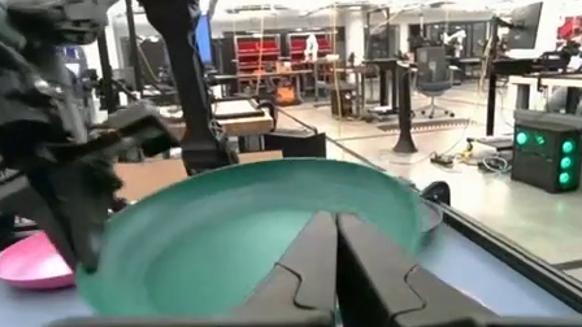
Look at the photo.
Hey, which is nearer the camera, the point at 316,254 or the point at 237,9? The point at 316,254
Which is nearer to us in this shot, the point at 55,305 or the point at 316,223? The point at 316,223
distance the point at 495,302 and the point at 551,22 405cm
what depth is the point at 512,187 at 330cm
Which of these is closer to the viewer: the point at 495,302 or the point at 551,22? The point at 495,302
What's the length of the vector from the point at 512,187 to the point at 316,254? 366cm
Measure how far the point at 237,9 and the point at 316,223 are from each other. 474cm
